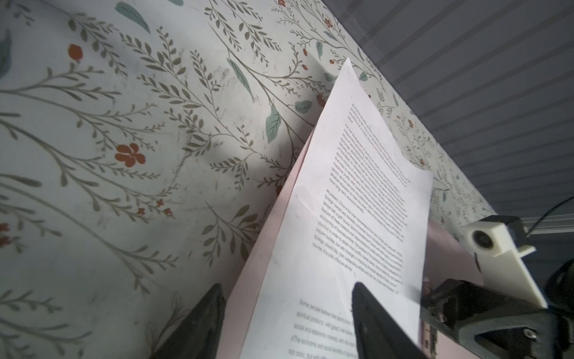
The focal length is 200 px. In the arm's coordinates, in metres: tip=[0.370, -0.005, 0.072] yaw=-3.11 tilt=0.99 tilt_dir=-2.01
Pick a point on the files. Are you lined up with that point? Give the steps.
Files: at (357, 202)
Going straight down, the gripper lands at: (237, 286)
Offset right in the picture ≈ 0.113 m
Offset up in the picture ≈ 0.066 m
Picture right, in the arm's axes = (cos(yaw), sin(yaw)) = (cos(-3.11), sin(-3.11)) = (-1.000, -0.032)
Picture up, in the arm's axes = (-sin(yaw), cos(yaw)) = (0.032, -1.000)
Move = offset right * picture right + offset up * picture up = 0.113 * (-1.000, -0.032) + 0.066 * (0.032, -1.000) = (-0.111, -0.070) m
Target = tip + move = (0.370, -0.005) + (-0.111, -0.070) = (0.259, -0.075) m
Length of the move = sqrt((-0.111)^2 + (-0.070)^2) = 0.131 m
Lined up (within 0.02 m)? 0.131 >= 0.02, so no
